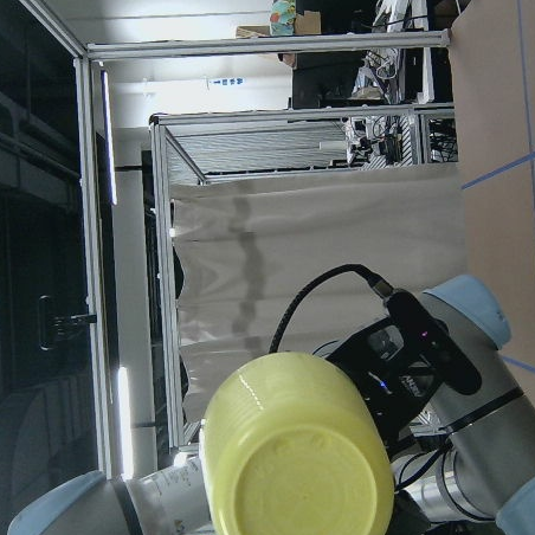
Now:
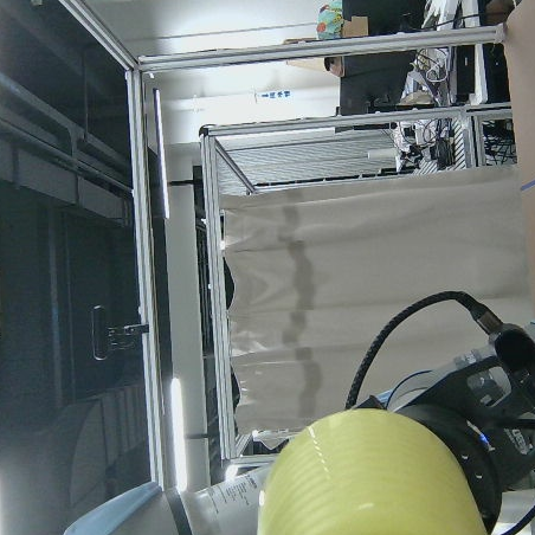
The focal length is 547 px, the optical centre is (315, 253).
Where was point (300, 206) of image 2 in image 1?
[251, 198]
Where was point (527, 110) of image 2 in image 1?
[468, 114]
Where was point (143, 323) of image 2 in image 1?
[91, 313]
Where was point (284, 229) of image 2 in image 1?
[235, 220]
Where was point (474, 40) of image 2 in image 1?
[421, 44]
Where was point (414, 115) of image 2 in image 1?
[364, 111]
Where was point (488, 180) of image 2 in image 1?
[432, 177]
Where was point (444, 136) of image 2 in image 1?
[392, 133]
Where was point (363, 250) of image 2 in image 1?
[313, 242]
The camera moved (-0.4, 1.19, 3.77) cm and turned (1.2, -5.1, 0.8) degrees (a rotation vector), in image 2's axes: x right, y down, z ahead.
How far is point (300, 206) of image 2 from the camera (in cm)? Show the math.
In image 1: (251, 198)
Lens distortion: small
Without the rotation = (251, 198) rotated by (-1.2, 5.1, -0.8) degrees = (299, 210)
Shift in y = 210 - 206 = 4 px, too small to triangulate
Depth ≈ 192.7 cm
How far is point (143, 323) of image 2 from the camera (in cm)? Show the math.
In image 1: (91, 313)
Lens distortion: small
Without the rotation = (91, 313) rotated by (-1.2, 5.1, -0.8) degrees = (146, 325)
Shift in x = 146 - 143 = 3 px, too small to triangulate
Depth ≈ 129.8 cm
